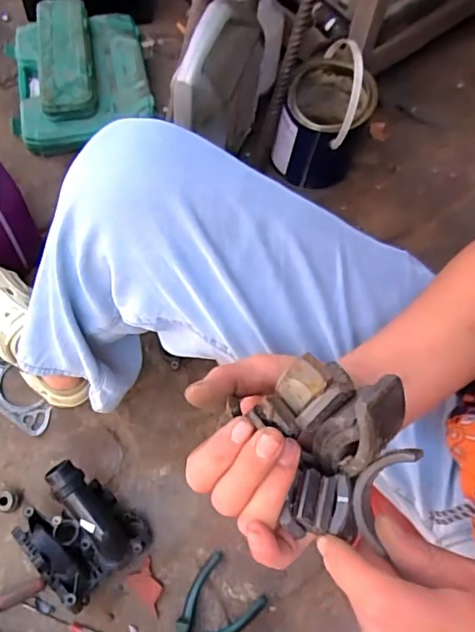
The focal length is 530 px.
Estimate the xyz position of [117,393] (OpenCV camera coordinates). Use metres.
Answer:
(-0.149, 0.097, 0.639)

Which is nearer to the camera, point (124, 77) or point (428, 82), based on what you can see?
point (124, 77)

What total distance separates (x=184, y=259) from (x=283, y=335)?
89mm

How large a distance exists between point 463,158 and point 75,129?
0.711 m

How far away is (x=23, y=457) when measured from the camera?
71.7 cm

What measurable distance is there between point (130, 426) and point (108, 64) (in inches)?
26.49

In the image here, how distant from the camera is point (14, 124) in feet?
3.095

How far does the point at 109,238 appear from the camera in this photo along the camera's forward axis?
362 millimetres

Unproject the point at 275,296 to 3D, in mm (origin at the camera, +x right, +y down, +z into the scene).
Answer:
(26, -14, 378)

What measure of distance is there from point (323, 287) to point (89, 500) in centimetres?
42.7

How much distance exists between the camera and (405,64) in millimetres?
1078

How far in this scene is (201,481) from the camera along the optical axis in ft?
0.895

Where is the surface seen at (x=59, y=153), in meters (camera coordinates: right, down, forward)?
(-0.325, -0.294, 0.944)

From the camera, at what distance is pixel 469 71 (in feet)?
3.721

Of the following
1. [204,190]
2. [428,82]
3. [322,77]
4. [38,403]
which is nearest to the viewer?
[204,190]

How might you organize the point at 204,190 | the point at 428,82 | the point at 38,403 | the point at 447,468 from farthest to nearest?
the point at 428,82
the point at 38,403
the point at 447,468
the point at 204,190

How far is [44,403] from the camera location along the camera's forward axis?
0.751 meters

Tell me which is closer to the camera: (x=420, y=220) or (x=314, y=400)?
(x=314, y=400)

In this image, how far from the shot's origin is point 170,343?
457 millimetres

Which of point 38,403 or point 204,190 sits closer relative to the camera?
point 204,190

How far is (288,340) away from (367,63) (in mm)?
743

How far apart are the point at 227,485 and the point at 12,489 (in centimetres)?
54.9

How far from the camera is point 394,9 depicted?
0.915 metres
